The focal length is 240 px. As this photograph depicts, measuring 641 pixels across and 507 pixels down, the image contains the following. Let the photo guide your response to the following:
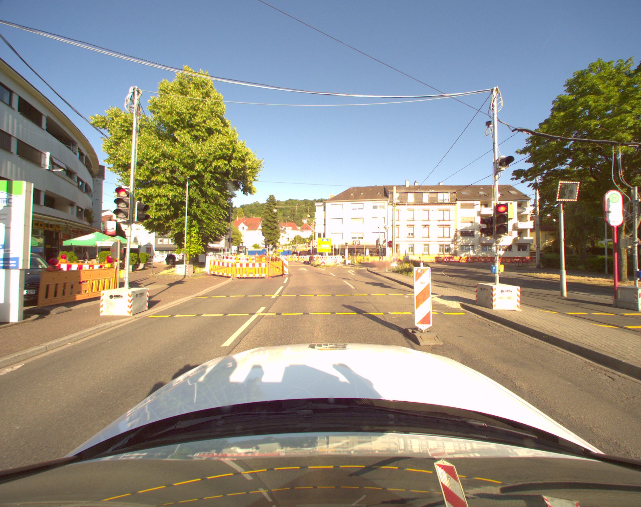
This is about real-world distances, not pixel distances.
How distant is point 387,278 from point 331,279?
12.1 ft

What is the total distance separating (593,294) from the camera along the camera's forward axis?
1006cm

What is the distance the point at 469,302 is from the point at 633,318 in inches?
143

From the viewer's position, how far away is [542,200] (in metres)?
16.5

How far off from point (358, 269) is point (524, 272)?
14644 mm

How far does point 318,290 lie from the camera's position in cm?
1001

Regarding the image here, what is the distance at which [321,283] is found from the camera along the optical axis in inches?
486

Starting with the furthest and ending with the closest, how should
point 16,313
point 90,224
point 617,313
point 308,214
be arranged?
point 308,214, point 90,224, point 617,313, point 16,313

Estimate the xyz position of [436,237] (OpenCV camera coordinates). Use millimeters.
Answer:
(21828, -2774, 46966)

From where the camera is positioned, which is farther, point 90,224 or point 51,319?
point 90,224

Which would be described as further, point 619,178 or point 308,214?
point 308,214

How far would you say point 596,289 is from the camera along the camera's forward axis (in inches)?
449

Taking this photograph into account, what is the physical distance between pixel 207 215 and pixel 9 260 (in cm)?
1217

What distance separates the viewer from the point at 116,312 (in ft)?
20.1

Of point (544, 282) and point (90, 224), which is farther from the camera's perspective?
point (90, 224)

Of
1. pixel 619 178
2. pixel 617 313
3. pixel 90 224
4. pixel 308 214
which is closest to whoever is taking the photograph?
pixel 617 313

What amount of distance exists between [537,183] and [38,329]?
77.4ft

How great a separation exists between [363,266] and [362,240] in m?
20.5

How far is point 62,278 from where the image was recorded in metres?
6.68

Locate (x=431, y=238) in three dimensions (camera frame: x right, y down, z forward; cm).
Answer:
(2083, -258, 4706)

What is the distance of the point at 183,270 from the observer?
14472mm

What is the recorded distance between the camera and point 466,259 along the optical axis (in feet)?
133

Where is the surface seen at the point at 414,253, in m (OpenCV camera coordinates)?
(17.53, 0.20, 47.09)
